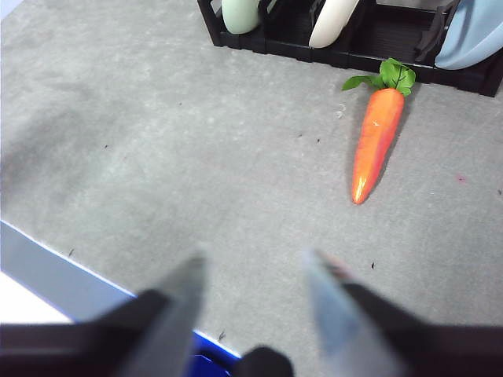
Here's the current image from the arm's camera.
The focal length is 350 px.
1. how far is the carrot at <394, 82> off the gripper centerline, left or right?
Close to 162 millimetres to the right.
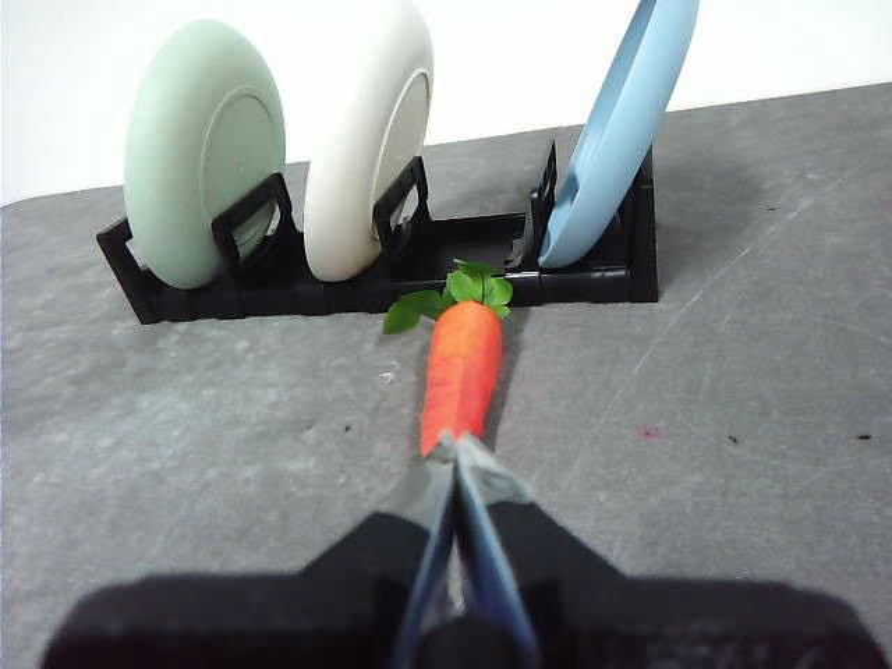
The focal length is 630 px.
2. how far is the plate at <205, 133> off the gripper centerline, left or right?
Close to 166 millimetres to the left.
